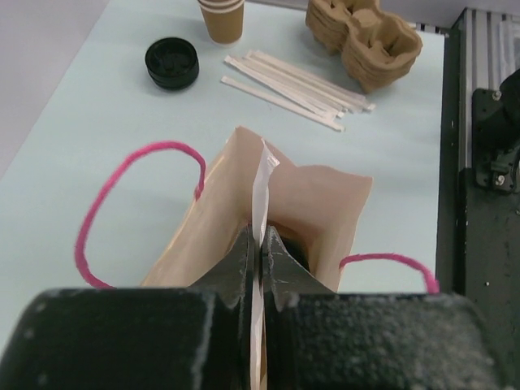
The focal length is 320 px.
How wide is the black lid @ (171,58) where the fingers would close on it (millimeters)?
86
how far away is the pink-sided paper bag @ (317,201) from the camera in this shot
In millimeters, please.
289
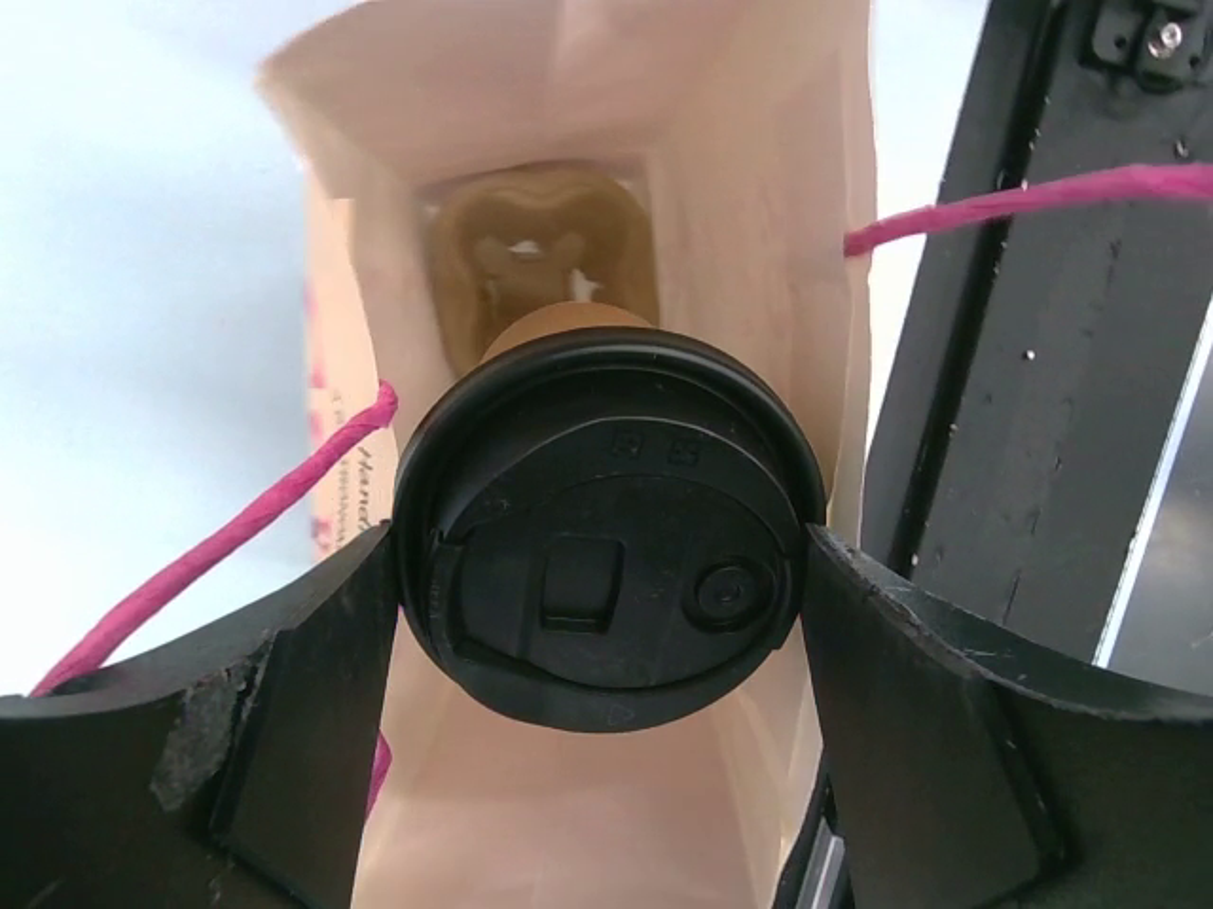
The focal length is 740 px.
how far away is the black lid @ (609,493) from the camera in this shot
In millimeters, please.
129
